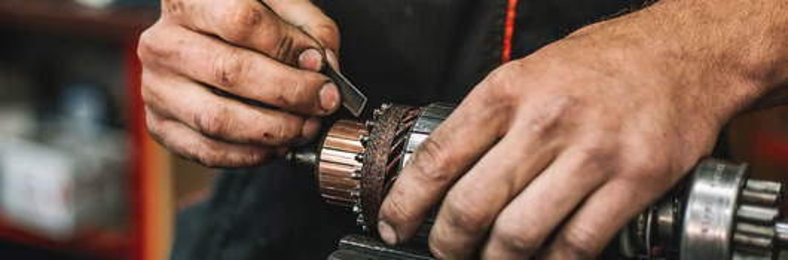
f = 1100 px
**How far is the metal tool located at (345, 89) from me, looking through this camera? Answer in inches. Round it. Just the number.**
18

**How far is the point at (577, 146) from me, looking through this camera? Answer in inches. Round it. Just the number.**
15

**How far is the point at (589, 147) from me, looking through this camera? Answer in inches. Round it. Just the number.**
15

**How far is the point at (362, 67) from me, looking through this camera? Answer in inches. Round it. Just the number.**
21

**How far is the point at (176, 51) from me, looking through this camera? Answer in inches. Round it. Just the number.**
18

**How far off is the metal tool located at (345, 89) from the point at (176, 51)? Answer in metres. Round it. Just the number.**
0.07

